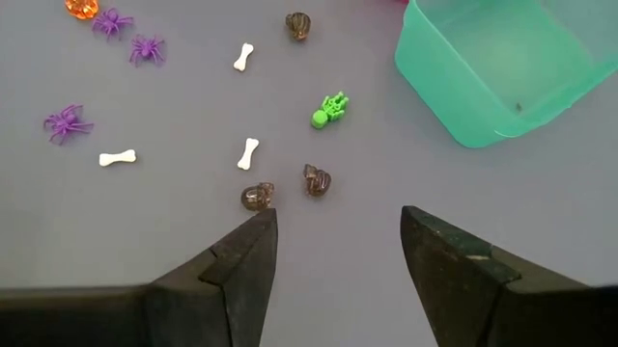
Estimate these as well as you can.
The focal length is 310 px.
Whether the white bone at (252,143) is to the gripper's right. Format: JSON
Answer: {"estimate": false}
Whether the purple spider at (63,121) is to the gripper's right. Format: JSON
Answer: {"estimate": false}
Whether the teal bin at (500,59) is to the gripper's right. Format: JSON
Answer: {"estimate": true}
In the gripper frame, how far must I translate up or down so I'm aligned with the green skeleton at (331,111)? Give it in cm. Format: JSON Positive means up.
Answer: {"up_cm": 1.5}
Up or down from the gripper's aim in the wrist cam: how far to the teal bin at (500,59)? Give it in cm. Format: JSON Count up as positive.
Answer: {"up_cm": 5.4}
Forward distance along the gripper's axis, fingertips to the white bone at (252,143)? Give it in cm. Format: JSON
Answer: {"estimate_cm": 13.6}
Give me the depth of the teal bin at (500,59). Give it in cm. Format: JSON
Answer: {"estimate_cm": 28.3}
